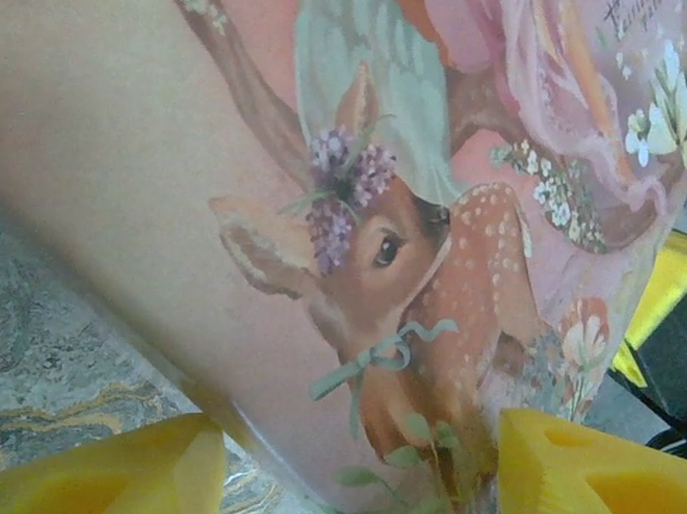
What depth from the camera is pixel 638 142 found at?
12.1 cm

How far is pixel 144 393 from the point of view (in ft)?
0.465

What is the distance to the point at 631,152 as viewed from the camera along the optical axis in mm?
120

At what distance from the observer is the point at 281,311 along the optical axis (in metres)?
0.068

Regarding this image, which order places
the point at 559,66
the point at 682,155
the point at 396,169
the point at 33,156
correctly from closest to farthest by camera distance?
the point at 33,156 → the point at 396,169 → the point at 559,66 → the point at 682,155

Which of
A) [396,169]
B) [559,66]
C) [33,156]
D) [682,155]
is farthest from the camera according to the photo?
[682,155]

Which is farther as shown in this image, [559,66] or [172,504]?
[559,66]

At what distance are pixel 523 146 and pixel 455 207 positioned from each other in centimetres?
1.9

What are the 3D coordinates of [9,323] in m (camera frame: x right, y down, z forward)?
(-0.074, 0.015, 0.122)

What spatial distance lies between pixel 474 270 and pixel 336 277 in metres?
0.027

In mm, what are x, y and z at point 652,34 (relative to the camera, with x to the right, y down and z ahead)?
(70, -50, 121)

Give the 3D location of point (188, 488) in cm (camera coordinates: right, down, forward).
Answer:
(-2.1, 3.2, 7.8)

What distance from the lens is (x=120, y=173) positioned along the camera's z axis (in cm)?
5.7

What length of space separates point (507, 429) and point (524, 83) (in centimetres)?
5.6

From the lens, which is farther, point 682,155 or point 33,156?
point 682,155

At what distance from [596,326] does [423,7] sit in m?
0.075

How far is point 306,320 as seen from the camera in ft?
0.231

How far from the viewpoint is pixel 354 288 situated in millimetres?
74

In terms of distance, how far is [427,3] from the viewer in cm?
7.7

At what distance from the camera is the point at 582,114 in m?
0.104

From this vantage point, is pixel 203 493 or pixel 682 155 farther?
pixel 682 155

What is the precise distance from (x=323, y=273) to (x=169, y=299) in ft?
0.064
